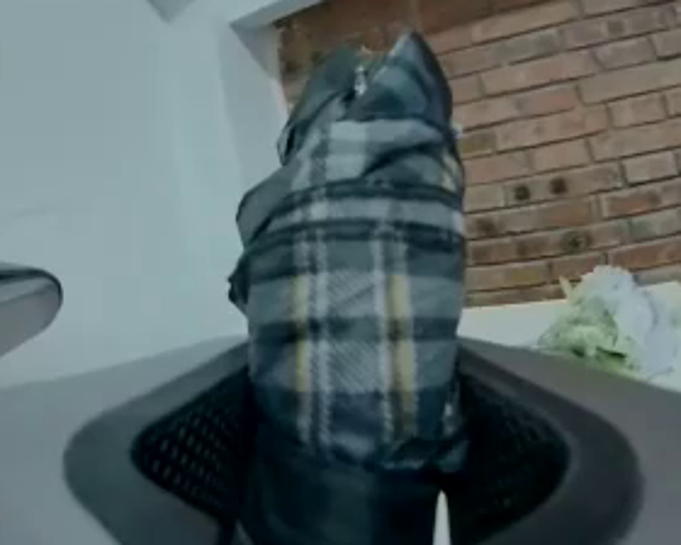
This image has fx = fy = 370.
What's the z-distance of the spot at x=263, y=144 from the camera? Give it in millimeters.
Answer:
815 millimeters
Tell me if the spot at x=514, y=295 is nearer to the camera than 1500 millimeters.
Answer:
Yes
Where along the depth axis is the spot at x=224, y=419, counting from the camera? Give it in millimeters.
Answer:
89 millimeters
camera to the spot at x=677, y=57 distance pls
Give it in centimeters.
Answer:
48.9 centimeters
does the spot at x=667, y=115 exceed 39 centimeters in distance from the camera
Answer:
Yes
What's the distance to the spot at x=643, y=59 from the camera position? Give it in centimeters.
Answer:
52.1 centimeters
